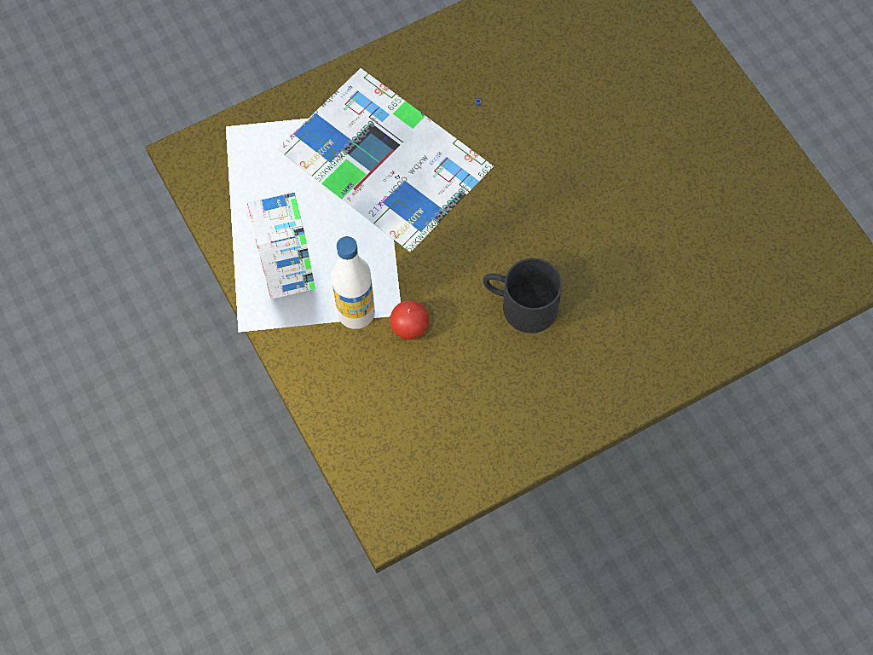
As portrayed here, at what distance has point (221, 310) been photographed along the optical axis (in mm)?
3225

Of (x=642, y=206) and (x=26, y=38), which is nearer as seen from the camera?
(x=642, y=206)

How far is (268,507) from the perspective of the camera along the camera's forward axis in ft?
10.00

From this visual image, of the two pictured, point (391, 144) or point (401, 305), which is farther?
point (391, 144)

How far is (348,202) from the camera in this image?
251.1 cm

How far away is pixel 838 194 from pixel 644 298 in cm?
106.6

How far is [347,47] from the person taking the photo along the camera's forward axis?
3490mm

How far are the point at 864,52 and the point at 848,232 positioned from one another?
44.73 inches

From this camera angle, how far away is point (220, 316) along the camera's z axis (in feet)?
10.56

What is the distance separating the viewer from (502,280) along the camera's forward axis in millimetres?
2367

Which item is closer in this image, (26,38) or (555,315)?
(555,315)

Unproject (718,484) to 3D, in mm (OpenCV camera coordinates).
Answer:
(563, 313, 3058)

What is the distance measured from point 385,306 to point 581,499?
0.81 meters

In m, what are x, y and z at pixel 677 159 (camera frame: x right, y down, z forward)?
(0.400, -0.279, 2.538)

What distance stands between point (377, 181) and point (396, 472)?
50.5 centimetres

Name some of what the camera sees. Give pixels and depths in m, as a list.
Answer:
- bottle (352, 286): 2.285 m

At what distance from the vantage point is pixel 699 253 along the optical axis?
2467mm

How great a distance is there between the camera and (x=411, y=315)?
2365 mm
